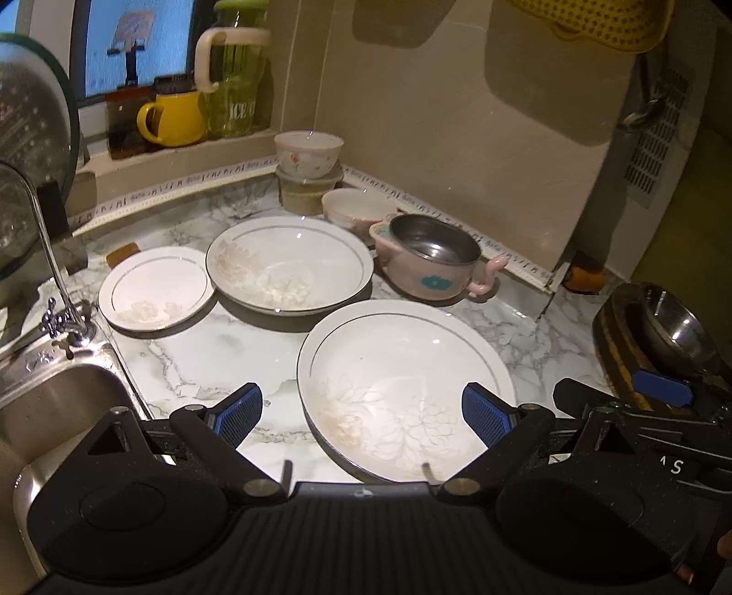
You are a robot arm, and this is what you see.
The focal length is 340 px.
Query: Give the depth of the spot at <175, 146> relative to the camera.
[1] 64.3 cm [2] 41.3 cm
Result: 2
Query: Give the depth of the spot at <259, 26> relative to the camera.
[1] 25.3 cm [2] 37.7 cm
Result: 2
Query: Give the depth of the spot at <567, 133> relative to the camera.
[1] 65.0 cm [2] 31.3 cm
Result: 2
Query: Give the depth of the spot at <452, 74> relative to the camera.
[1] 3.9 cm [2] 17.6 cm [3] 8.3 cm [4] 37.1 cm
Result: 4
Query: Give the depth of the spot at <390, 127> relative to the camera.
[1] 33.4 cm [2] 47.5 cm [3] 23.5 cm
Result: 2
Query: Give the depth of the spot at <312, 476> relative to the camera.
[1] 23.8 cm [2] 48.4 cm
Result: 1
